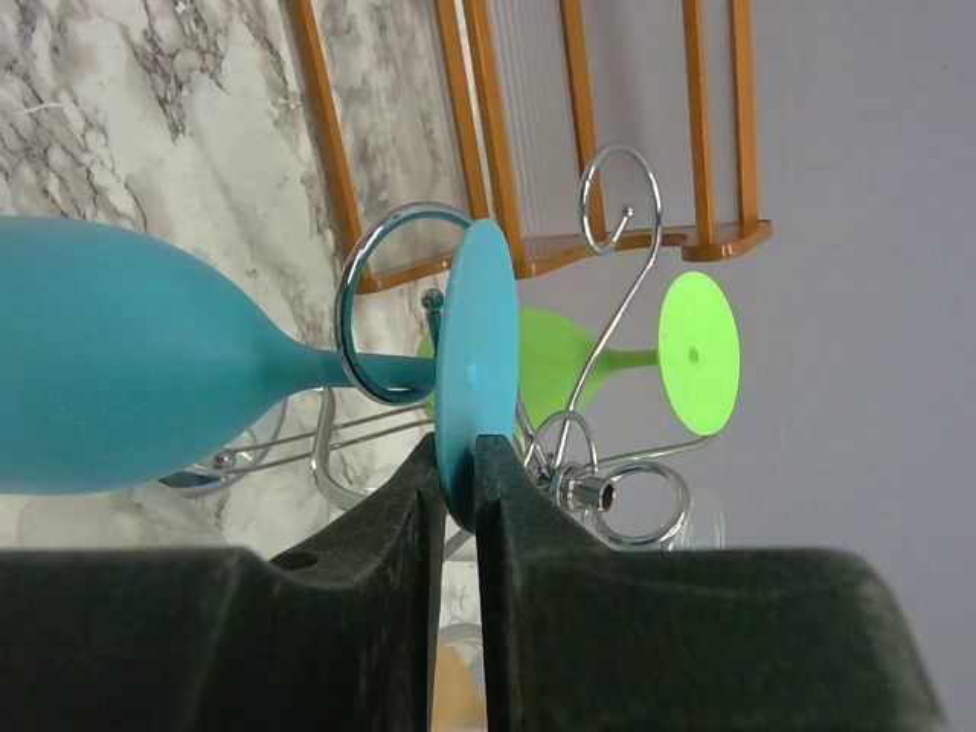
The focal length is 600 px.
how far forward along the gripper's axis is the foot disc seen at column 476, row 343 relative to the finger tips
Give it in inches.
0.7
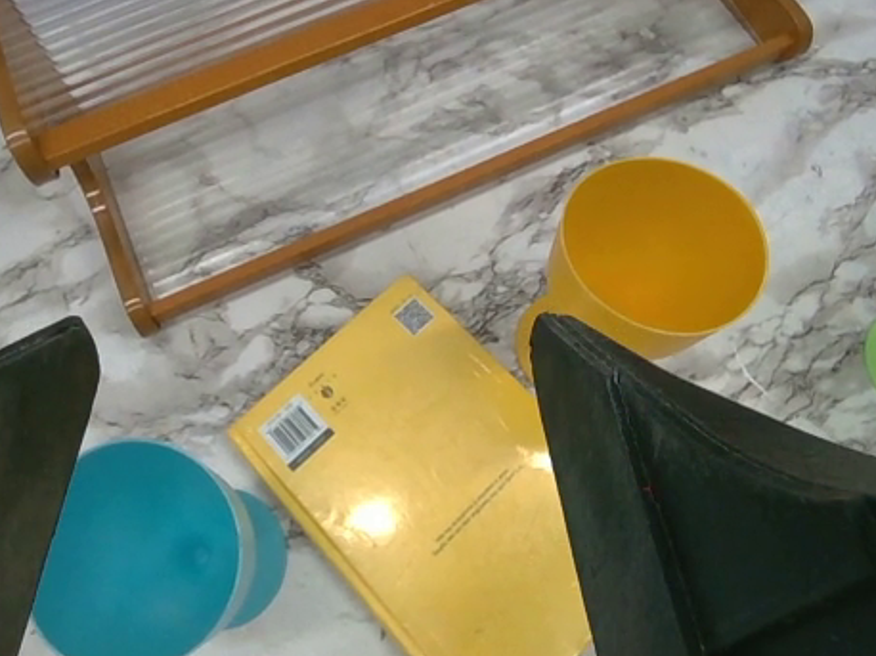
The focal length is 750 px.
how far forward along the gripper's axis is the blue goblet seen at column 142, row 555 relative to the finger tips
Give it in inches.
1.2
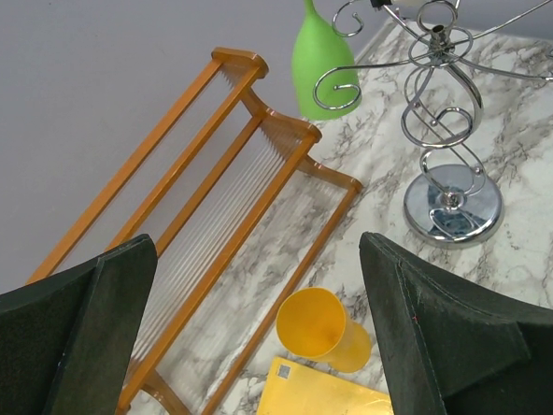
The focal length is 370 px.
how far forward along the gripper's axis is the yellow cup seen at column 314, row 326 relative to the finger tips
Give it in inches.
3.9
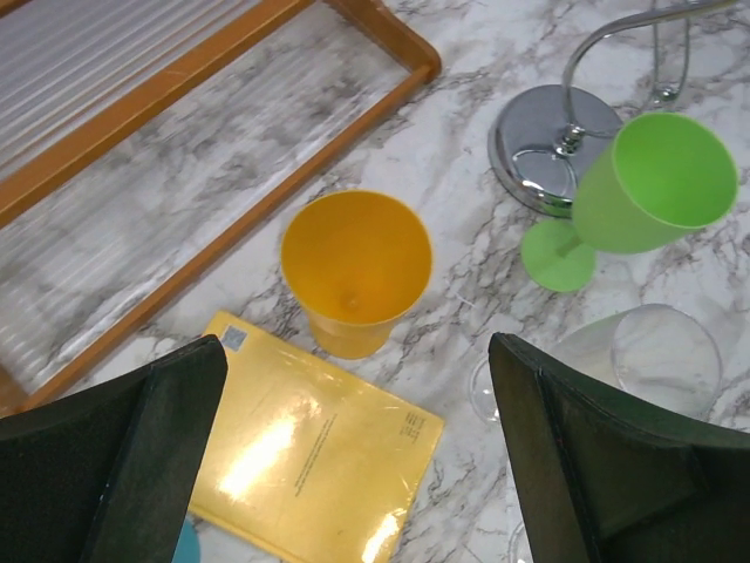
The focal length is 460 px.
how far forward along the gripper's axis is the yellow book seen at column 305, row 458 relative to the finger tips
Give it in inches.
1.9
